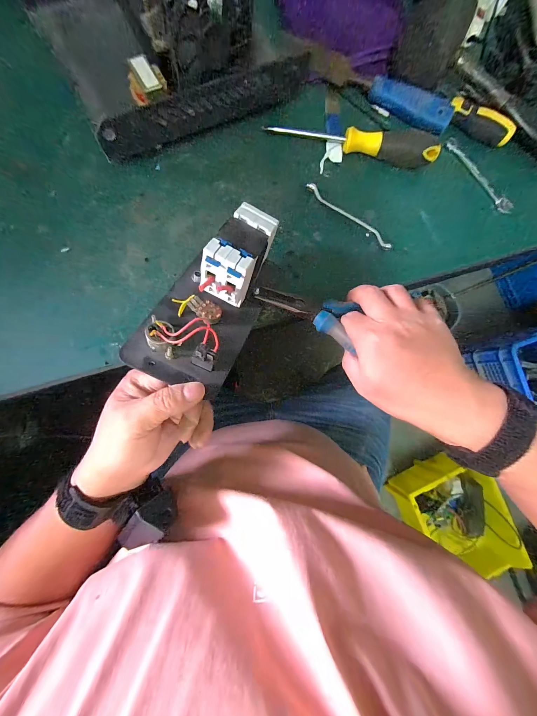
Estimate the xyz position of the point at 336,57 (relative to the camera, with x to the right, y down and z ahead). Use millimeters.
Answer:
(81, -357, 300)

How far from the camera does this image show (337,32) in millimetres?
294

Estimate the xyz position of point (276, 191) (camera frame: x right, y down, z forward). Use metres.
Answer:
(0.009, -0.195, 0.295)

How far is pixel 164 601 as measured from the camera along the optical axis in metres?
0.175

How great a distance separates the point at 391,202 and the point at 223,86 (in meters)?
0.226

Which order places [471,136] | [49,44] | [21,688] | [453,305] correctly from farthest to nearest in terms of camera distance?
1. [453,305]
2. [471,136]
3. [49,44]
4. [21,688]

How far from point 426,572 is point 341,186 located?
383 millimetres

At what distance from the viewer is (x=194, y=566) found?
0.647 feet

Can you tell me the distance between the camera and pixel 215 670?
13.9 centimetres

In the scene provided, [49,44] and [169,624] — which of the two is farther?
[49,44]

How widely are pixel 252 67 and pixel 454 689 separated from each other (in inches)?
21.00

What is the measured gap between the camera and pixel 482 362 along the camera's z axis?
0.977m

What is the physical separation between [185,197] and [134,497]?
0.307m

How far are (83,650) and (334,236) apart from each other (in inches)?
16.00

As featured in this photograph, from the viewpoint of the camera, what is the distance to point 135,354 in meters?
0.200

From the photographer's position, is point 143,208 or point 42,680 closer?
point 42,680

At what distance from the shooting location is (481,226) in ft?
1.055

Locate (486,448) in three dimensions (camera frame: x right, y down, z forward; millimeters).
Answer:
(151, 63, 175)

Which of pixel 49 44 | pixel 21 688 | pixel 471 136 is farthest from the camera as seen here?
pixel 471 136

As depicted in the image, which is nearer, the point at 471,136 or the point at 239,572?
the point at 239,572

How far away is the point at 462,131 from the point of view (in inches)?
12.77

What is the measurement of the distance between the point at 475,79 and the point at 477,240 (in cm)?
18.8

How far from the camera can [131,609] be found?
17.1 centimetres
